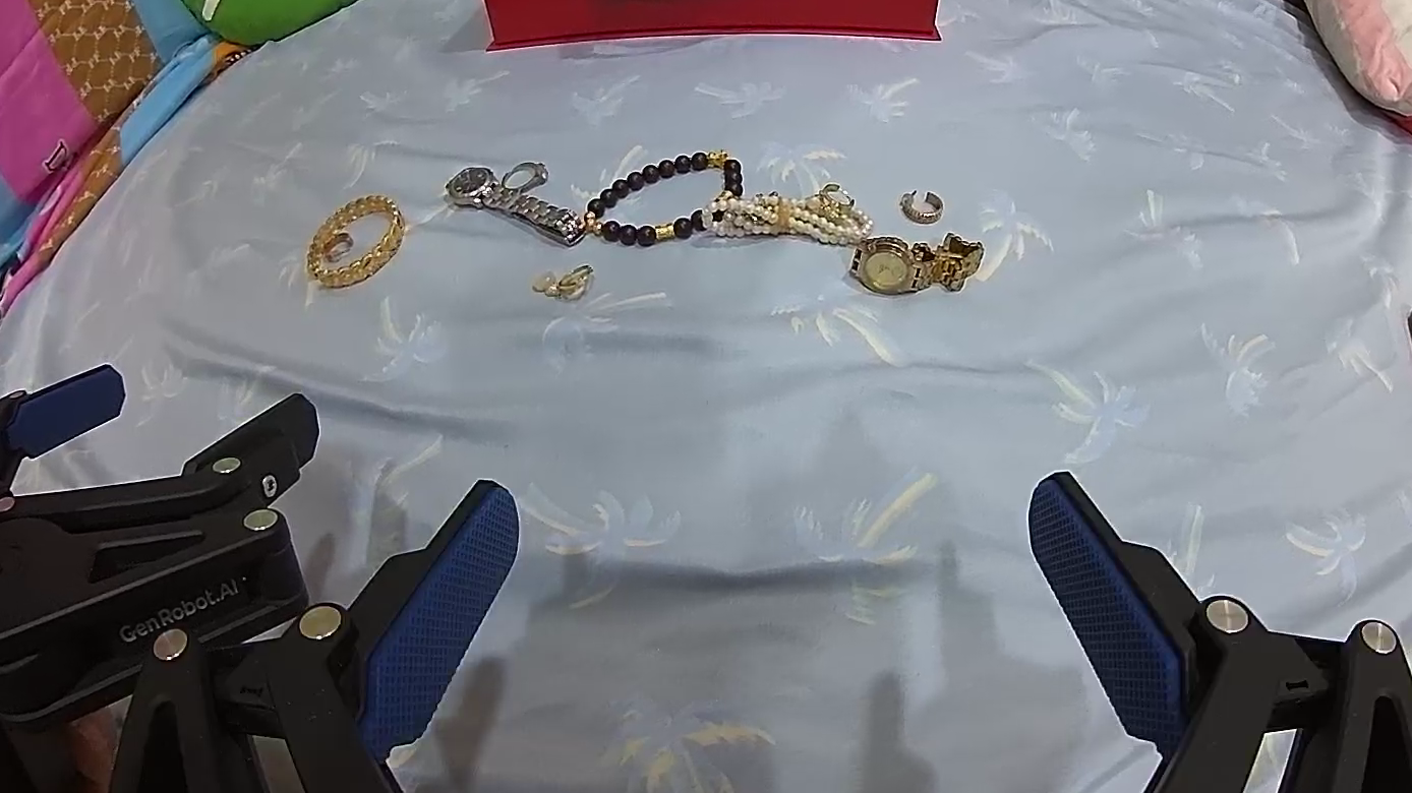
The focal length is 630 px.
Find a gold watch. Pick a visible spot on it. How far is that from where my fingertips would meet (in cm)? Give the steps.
Where the fingertips would meet: at (782, 484), depth ≈ 12.9 cm
Gold watch: at (883, 263), depth ≈ 24.1 cm
Ahead = object depth − fingertip depth = 24.1 − 12.9 = 11.2 cm
Right of the fingertips ≈ 4.0 cm
Down from the fingertips ≈ -5.5 cm
Straight-line distance = √(ahead² + right² + down²) = √(11.2² + 4.0² + (-5.5)²) = 13.1 cm
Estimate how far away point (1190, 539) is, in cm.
16.6
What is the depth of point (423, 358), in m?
0.22
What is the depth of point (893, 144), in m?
0.31
